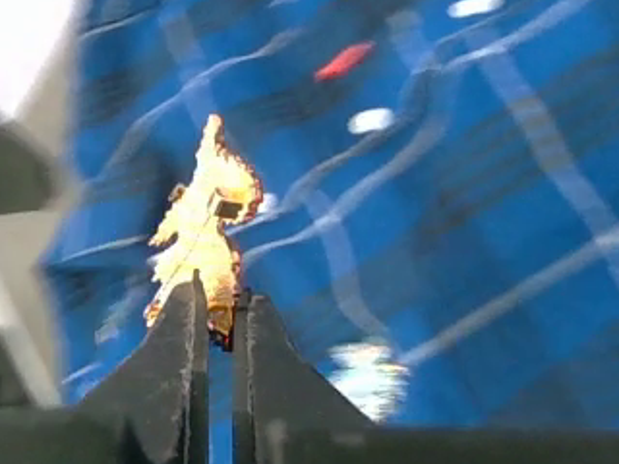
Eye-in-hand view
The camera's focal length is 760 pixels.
foreground pick, point column 612, row 68 vs the brooch at column 204, row 234 ... the brooch at column 204, row 234
measured depth of point column 501, row 176 ... 31 cm
point column 618, row 173 range from camera ... 30 cm
